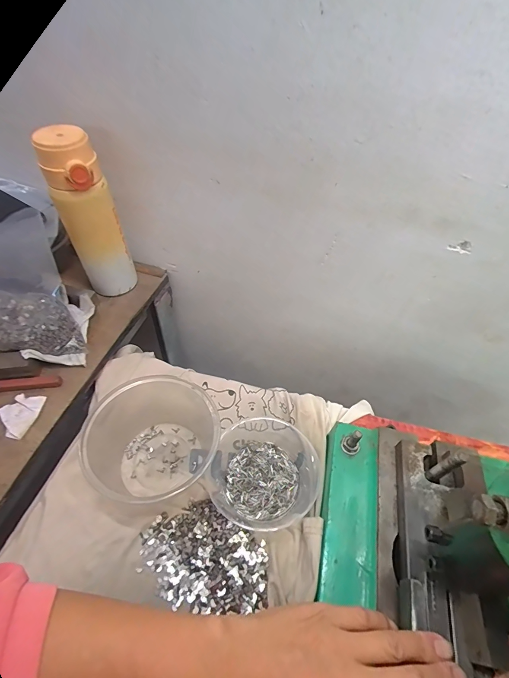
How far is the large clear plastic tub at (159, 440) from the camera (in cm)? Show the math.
Edges: (80, 440), (219, 440)
Actual size ≈ 16.7 cm
Apparent size = 219 - 80 = 139 px
Focal length ≈ 330 px
Depth = focal length * actual size / apparent size = 330 * 16.7 / 139 = 39.6 cm
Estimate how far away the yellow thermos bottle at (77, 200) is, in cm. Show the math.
Edges: (54, 124), (120, 295)
Actual size ≈ 23.8 cm
Apparent size = sqrt((120 - 54)^2 + (295 - 124)^2) = 183 px
Depth = focal length * actual size / apparent size = 330 * 23.8 / 183 = 42.9 cm
